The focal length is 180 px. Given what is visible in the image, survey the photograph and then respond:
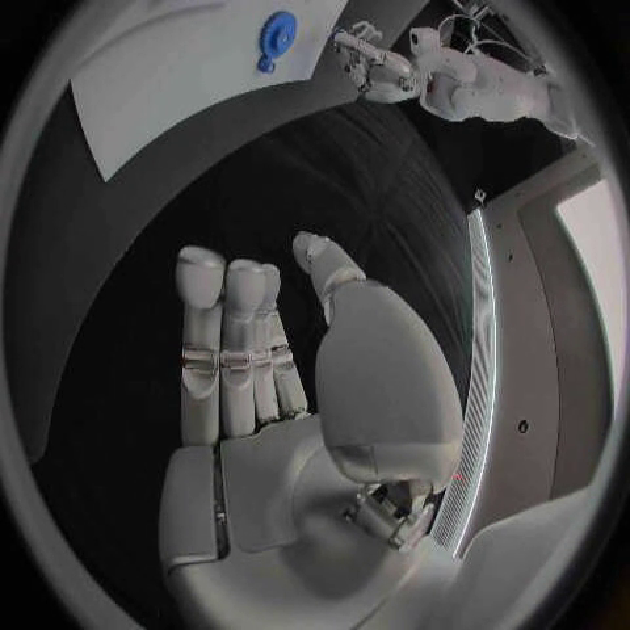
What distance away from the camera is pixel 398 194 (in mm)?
1048

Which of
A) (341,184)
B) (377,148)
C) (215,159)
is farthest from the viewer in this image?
(377,148)

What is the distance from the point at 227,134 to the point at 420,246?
1267 mm

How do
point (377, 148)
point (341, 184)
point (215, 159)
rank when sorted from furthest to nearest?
point (377, 148)
point (341, 184)
point (215, 159)

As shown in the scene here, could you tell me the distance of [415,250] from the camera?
1.026 m

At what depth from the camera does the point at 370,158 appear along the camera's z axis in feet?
3.209

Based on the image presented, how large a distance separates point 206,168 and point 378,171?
1.144 meters

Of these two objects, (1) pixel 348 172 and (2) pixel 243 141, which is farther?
(1) pixel 348 172

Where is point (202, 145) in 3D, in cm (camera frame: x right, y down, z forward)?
(-15.9, -20.1, 18.6)

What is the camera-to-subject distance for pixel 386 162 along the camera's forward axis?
1.072 metres

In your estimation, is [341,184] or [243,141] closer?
[243,141]

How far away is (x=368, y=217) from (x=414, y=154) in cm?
139.2

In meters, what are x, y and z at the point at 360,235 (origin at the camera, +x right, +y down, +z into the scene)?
(0.241, -0.304, 0.798)

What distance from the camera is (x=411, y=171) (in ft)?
4.142

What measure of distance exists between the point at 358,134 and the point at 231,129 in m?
1.194

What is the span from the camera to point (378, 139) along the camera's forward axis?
109.7 cm

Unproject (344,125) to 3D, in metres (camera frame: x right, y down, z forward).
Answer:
(0.233, -1.029, 0.923)

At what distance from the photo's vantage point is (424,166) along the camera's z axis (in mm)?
1486

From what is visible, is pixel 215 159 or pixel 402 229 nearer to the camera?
pixel 215 159

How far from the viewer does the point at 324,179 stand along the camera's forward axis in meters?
0.748

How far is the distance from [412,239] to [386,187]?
0.333 m

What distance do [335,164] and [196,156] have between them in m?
0.814

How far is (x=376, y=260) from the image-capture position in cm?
82.4
